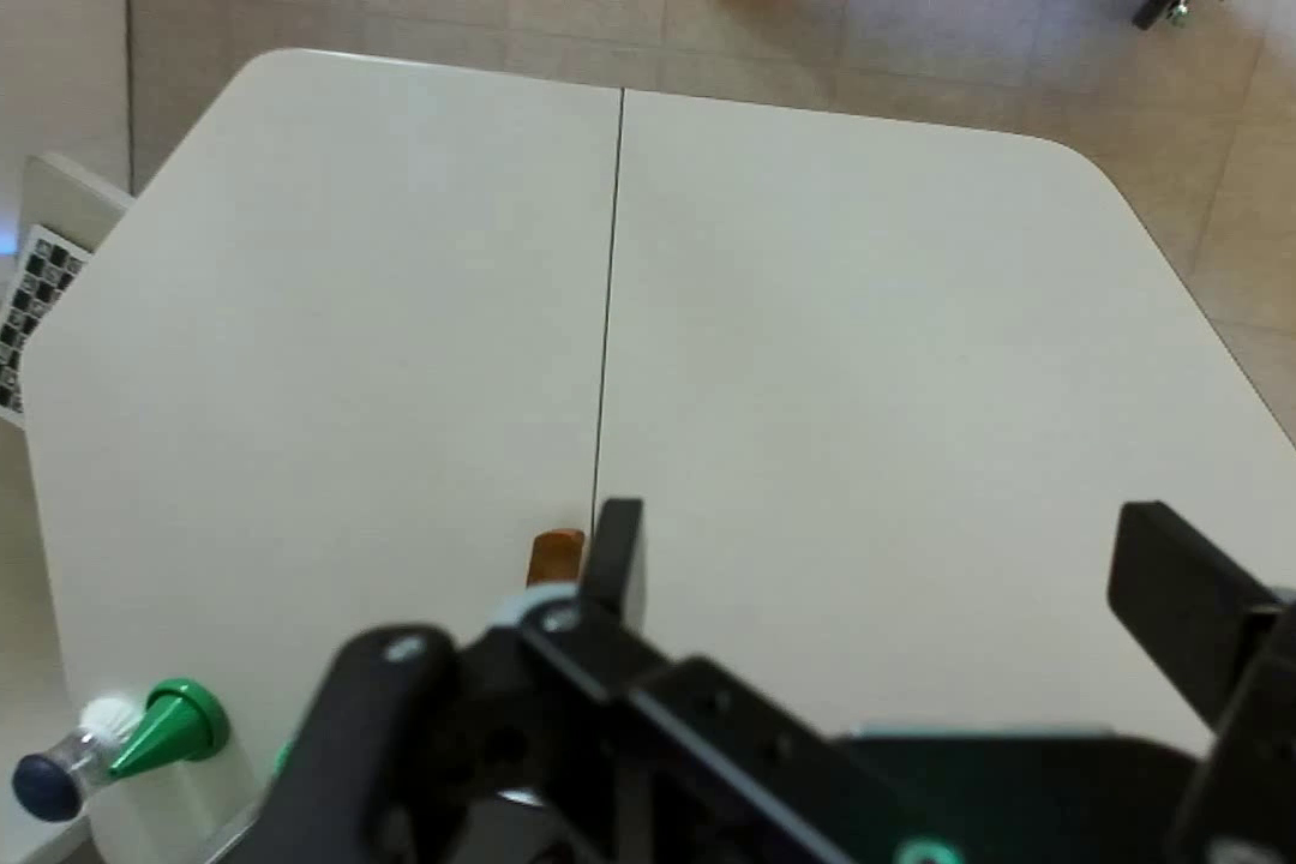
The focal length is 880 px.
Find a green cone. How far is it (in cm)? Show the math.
Location: (184, 727)
Edge pixels: (154, 689), (172, 762)
Span in the image = sqrt((172 - 154)^2 + (762 - 689)^2) = 75 px
Physical span ≈ 5.9 cm
Distance = focal length * physical span / span in the image = 880 * 5.9 / 75 = 69.2 cm
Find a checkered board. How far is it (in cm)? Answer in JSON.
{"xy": [51, 259], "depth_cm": 87.8}
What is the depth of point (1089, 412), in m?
0.435
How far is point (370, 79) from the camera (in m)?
0.486
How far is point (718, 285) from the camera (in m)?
0.469
